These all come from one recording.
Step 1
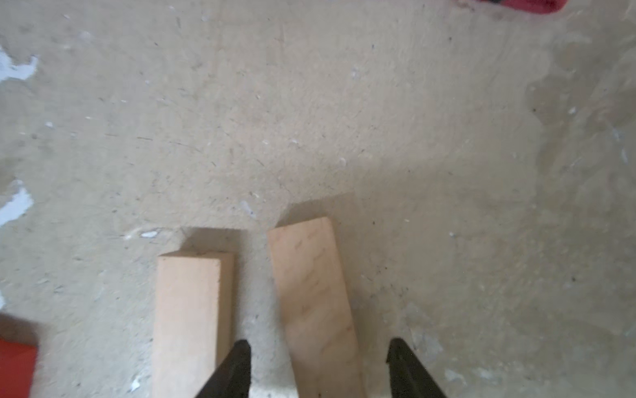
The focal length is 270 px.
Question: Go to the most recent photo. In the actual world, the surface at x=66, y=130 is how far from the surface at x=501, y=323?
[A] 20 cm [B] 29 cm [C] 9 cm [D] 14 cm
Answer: A

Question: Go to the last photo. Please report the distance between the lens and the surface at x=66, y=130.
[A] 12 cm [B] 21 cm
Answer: A

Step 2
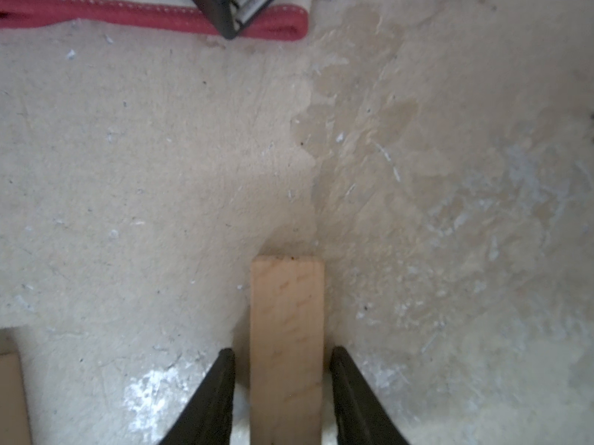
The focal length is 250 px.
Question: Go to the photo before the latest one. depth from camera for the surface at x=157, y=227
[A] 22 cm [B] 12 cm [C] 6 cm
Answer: B

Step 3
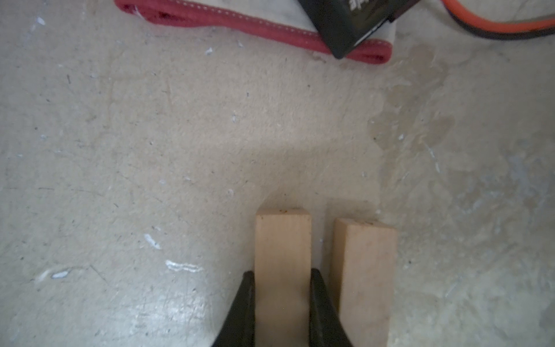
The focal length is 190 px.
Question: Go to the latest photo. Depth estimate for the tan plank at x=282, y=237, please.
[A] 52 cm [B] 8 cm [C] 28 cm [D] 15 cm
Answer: B

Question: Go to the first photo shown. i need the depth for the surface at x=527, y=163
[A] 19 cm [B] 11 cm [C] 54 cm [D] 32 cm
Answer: B

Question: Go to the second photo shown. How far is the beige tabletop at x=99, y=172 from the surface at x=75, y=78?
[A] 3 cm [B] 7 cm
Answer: A

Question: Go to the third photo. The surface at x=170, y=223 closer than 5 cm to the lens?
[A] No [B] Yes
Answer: A

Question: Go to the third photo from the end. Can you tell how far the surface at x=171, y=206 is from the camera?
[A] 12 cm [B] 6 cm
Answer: A

